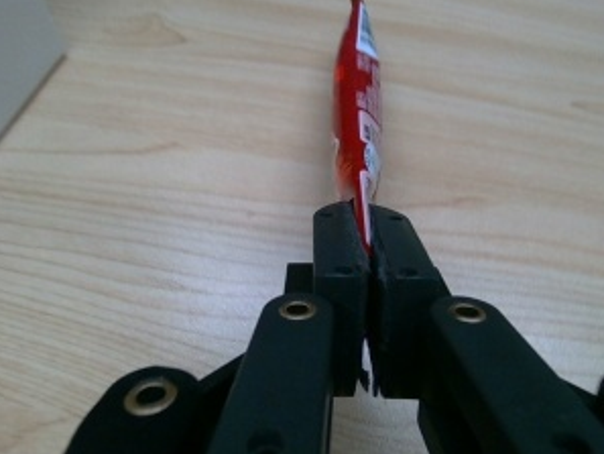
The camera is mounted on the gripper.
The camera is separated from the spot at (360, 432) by 11cm.
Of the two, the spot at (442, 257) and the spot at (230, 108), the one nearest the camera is the spot at (442, 257).
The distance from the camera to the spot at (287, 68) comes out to 19cm.
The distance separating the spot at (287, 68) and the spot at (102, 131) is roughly 8cm.
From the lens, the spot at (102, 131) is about 17cm away.
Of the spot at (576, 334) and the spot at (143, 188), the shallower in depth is the spot at (576, 334).
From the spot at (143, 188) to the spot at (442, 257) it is 10cm.
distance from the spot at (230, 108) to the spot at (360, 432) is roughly 13cm
